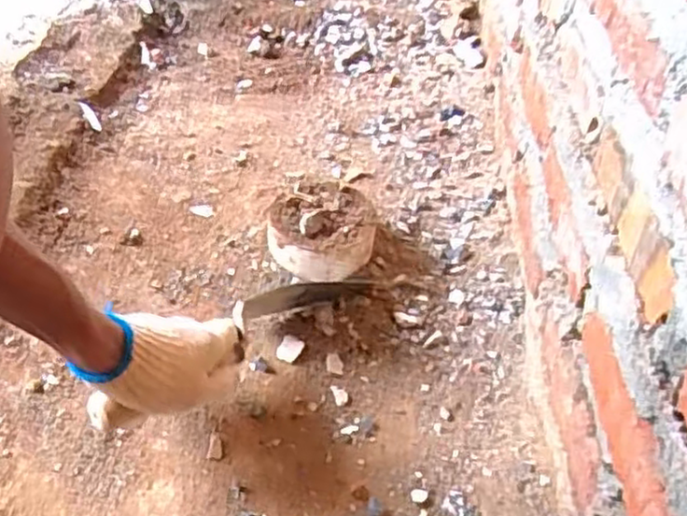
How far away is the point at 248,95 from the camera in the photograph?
1.016 m

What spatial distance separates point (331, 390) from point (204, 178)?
340 mm

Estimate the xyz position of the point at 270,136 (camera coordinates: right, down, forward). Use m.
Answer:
(-0.101, -0.164, 0.945)

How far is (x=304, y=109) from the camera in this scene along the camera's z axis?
99.7 cm

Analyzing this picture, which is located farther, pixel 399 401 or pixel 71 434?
pixel 399 401

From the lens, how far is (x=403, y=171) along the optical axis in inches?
35.67

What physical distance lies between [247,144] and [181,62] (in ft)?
0.791

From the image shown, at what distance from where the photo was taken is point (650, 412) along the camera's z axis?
45.1 cm

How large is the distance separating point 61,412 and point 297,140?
482 mm

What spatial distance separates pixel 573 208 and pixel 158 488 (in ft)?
1.340

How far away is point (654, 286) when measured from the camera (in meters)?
0.478

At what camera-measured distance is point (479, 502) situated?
0.584 meters

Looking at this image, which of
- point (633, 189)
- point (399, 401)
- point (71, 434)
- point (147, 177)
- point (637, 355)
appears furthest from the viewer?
point (147, 177)

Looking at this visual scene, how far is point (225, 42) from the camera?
1118 mm

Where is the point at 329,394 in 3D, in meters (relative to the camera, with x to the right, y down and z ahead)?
(-0.016, 0.123, 0.652)

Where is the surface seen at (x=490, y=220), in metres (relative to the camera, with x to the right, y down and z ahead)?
(0.159, -0.043, 0.824)

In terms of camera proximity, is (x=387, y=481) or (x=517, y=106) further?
(x=517, y=106)

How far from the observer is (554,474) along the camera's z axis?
22.94 inches

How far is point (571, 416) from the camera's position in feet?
1.883

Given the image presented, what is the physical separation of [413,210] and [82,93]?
482mm

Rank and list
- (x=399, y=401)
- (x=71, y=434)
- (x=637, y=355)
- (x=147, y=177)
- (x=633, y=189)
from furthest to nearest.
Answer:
1. (x=147, y=177)
2. (x=399, y=401)
3. (x=71, y=434)
4. (x=633, y=189)
5. (x=637, y=355)

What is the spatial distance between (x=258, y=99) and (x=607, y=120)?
1.821 feet

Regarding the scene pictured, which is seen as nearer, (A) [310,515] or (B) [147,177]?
(A) [310,515]
